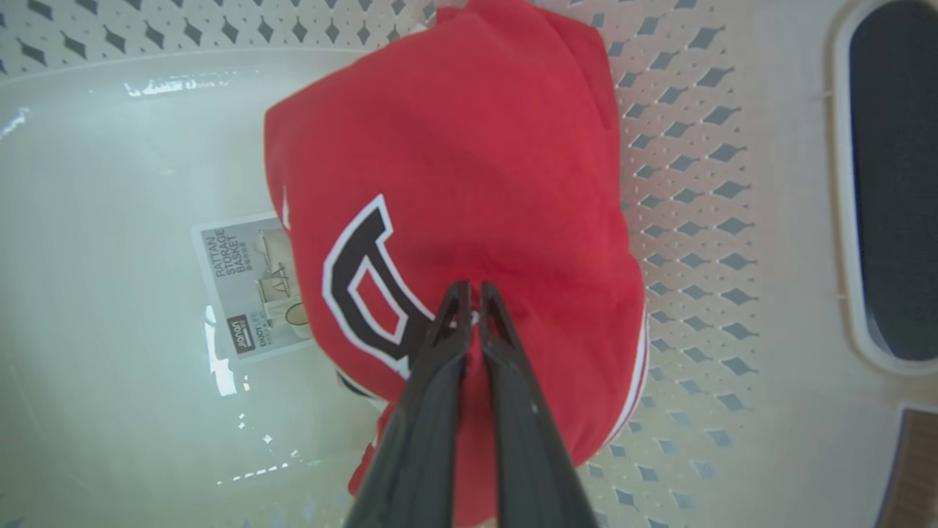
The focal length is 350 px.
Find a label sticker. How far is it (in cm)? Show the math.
Position in the image: (245, 286)
Endpoints: (235, 221), (266, 353)
Size in pixels = sqrt((266 - 235)**2 + (353 - 221)**2) = 136 px
Real size ~ 6.1 cm
Distance from the camera = focal length * real size / size in pixels = 350 * 6.1 / 136 = 15.7 cm
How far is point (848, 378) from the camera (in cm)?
9.6
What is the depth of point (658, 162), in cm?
13.0
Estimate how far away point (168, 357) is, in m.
0.146
